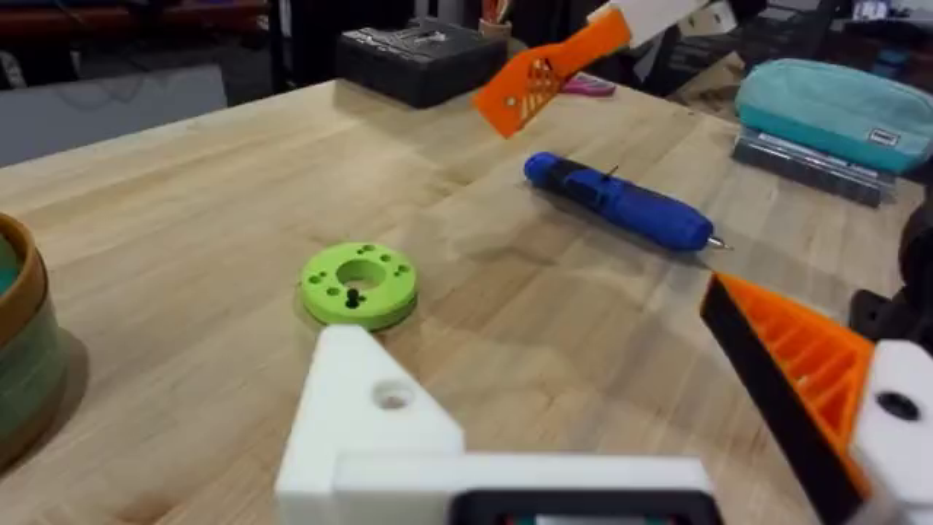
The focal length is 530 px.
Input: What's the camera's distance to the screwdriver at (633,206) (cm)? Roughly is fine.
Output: Approximately 53 cm.
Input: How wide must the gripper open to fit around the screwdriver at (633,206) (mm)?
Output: I'd estimate 42 mm.
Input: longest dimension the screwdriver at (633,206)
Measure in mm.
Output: That's around 224 mm.
